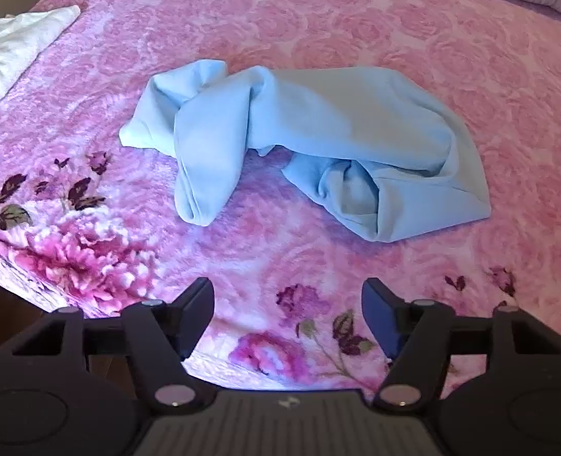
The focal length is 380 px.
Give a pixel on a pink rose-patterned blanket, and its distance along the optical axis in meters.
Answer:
(528, 132), 0.558 meters

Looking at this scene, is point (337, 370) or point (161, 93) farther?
point (161, 93)

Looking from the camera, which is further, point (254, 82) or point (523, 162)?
point (523, 162)

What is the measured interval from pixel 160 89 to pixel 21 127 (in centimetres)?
30.5

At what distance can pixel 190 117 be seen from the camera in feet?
1.456

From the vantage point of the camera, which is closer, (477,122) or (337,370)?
(337,370)

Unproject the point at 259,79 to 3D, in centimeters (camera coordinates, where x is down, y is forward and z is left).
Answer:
(-17.6, 42.8, 2.5)

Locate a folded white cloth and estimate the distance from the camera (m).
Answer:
(5, 57), 0.596 m

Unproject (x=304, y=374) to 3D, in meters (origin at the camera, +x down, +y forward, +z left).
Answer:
(0.171, 0.418, -0.027)

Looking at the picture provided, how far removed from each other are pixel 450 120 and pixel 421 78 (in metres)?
0.121

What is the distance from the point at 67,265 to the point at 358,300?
39.3 cm

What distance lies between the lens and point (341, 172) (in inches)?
18.57

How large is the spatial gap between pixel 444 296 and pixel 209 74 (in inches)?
18.26

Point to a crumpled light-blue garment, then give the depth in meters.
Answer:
[311,142], 0.443 meters

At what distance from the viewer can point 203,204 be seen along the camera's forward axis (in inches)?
17.14

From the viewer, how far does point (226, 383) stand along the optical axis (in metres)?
0.450

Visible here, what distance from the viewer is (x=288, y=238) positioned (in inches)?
19.10

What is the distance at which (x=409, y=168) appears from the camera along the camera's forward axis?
0.485 m

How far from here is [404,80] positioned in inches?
22.45

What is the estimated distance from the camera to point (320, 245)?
1.575 ft
